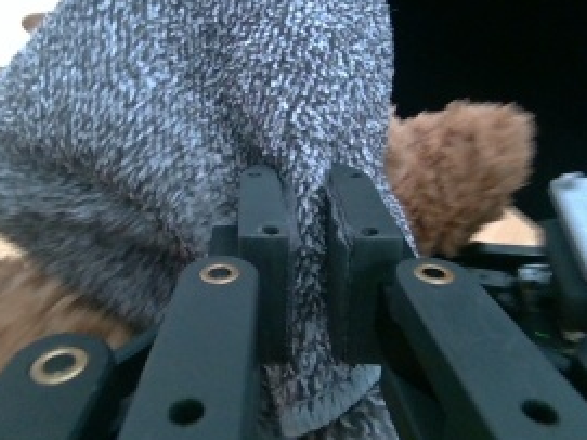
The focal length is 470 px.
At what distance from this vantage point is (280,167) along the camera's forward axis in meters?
0.11

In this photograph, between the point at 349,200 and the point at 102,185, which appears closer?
the point at 349,200

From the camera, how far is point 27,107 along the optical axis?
0.12m

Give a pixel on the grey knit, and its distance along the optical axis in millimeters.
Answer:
[170, 89], 116 millimeters

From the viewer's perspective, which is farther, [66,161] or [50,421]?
[66,161]

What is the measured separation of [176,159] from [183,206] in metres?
0.01

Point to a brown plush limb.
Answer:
(462, 163)

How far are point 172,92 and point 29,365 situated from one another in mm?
76

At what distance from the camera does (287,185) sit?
10.4 centimetres

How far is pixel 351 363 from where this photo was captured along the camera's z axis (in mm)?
91

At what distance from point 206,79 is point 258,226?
0.05m

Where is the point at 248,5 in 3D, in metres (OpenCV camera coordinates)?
(-0.011, -0.053, 0.115)

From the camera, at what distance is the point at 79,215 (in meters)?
0.12

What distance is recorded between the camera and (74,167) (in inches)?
4.72

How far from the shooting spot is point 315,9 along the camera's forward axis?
4.43 inches

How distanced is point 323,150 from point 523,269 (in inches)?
6.38

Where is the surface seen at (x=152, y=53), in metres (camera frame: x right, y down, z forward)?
(-0.036, -0.043, 0.117)

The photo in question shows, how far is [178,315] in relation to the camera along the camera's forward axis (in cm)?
6.6

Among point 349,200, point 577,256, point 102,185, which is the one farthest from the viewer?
point 577,256
